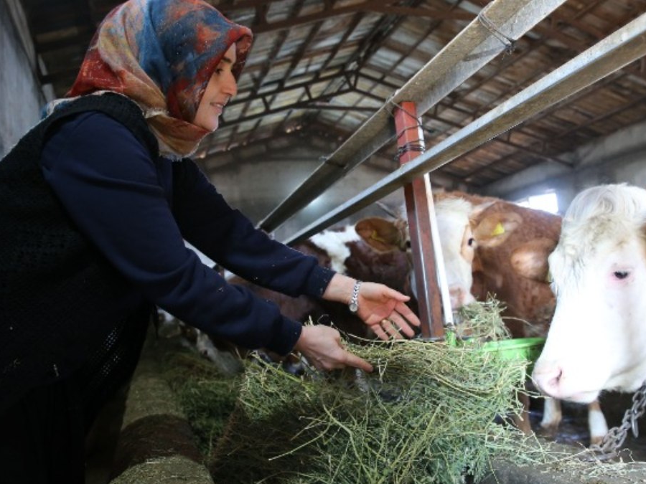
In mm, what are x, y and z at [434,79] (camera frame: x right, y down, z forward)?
(560, -817, 2735)

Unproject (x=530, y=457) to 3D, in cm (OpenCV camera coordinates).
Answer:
(69, 72, 181)

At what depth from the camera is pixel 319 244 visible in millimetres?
5867

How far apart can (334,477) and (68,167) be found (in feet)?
4.11

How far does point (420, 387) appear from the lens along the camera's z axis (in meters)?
1.92

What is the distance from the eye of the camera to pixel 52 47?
753 centimetres

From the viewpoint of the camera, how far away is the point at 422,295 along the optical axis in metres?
2.72

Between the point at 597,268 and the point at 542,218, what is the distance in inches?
98.0

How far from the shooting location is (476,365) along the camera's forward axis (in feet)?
6.54

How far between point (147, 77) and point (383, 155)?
932 inches

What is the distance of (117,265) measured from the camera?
1381 mm

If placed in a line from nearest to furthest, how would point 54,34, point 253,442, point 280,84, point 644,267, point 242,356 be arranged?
1. point 253,442
2. point 644,267
3. point 242,356
4. point 54,34
5. point 280,84

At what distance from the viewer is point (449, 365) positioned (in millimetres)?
1952

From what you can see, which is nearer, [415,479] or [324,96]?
[415,479]

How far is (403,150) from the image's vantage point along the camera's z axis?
283cm

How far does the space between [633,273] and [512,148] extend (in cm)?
1772

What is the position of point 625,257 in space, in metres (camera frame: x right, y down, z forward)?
(1.44, 0.07, 2.55)

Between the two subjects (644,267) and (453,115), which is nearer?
(644,267)

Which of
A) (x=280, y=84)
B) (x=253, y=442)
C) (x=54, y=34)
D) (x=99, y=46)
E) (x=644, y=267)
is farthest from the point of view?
(x=280, y=84)

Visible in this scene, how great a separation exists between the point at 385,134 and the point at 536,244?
3.91 ft

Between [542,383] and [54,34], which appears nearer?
[542,383]

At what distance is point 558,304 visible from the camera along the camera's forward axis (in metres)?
2.61

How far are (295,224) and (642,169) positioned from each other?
507 inches
